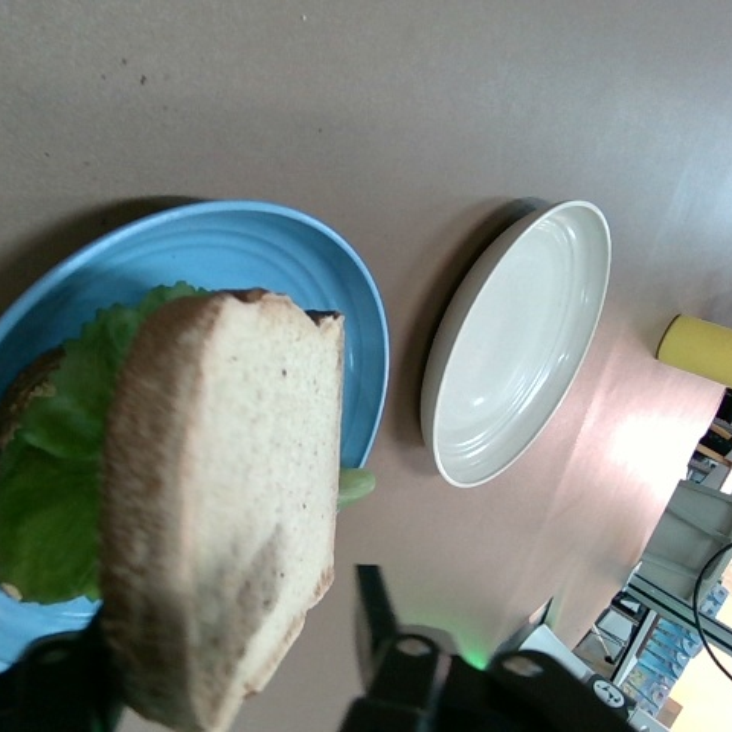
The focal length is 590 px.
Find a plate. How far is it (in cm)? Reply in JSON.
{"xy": [519, 324], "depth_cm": 41.3}
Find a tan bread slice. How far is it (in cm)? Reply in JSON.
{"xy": [220, 496], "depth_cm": 10.7}
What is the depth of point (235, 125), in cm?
20.9
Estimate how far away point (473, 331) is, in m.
0.374
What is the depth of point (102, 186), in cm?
18.6
